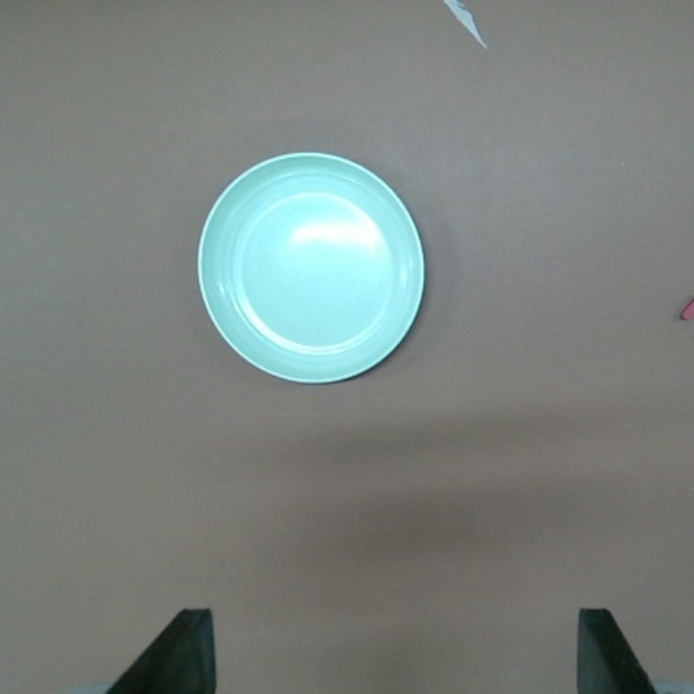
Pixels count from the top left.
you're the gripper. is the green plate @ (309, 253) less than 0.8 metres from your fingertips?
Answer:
Yes.
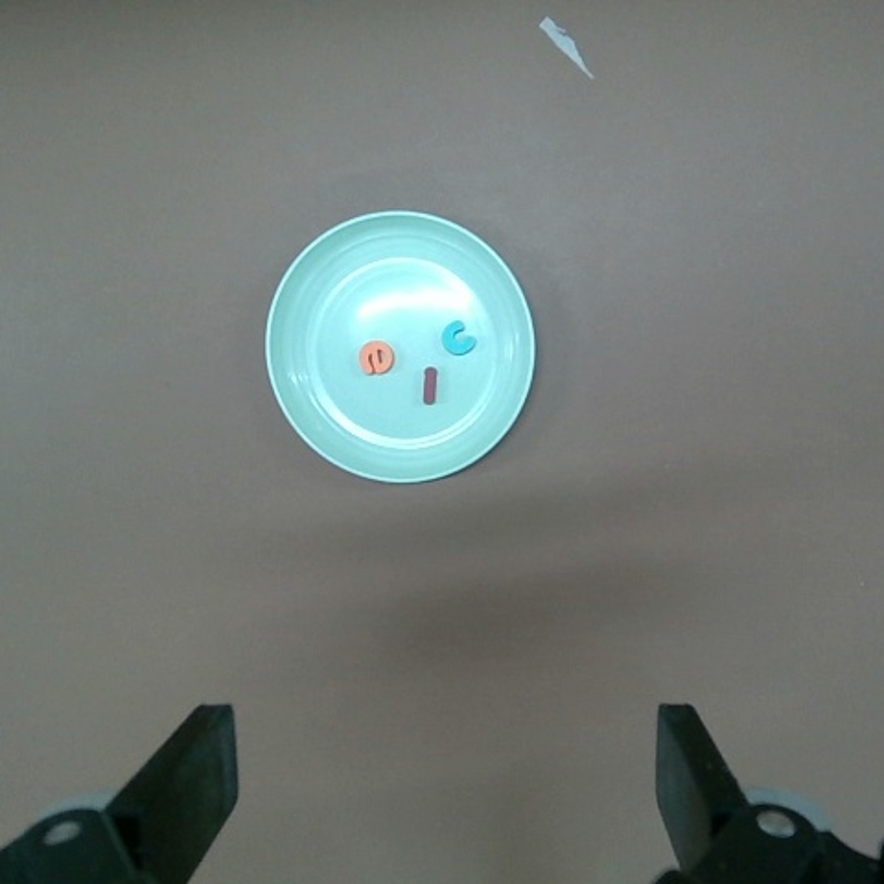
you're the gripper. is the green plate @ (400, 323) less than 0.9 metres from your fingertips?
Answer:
Yes.
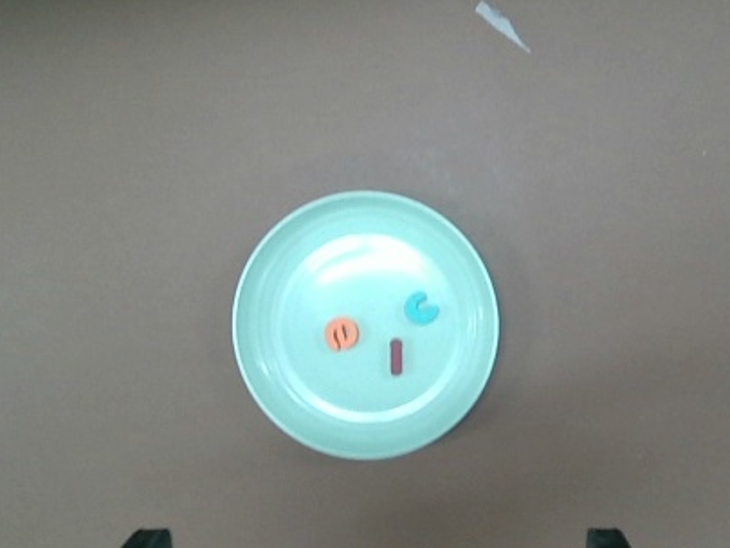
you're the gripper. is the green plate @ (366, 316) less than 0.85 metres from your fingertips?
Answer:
Yes.
